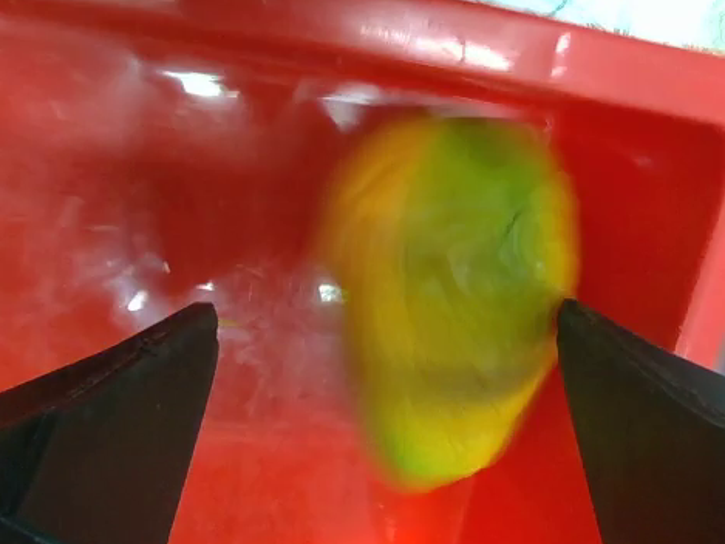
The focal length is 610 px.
Checking the point at (107, 232) against the blurred mango at (445, 295), the farther from the camera turns out to be the point at (107, 232).
Seen from the camera, the point at (194, 220) lies at a depth of 18.2 cm.
The depth of the point at (461, 408) is 14.4 cm.
